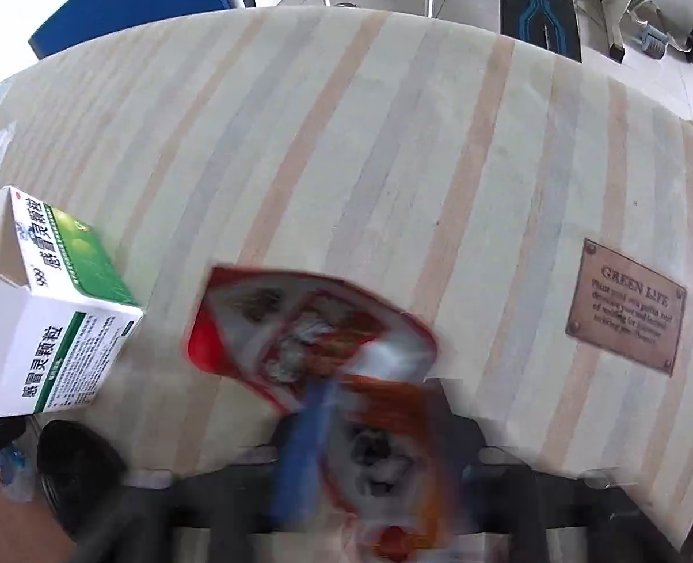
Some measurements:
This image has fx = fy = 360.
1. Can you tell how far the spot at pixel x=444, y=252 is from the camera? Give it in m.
It's roughly 0.158 m from the lens.
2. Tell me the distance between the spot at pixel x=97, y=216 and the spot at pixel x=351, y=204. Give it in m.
It's about 0.179 m.
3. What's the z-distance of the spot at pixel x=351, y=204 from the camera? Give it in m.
0.170 m, roughly.
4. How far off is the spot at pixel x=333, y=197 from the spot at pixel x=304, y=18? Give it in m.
Approximately 0.157 m.
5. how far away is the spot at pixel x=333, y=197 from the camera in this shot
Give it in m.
The camera is 0.172 m from the spot at pixel x=333, y=197.
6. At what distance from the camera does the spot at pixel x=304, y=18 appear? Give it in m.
About 0.207 m.
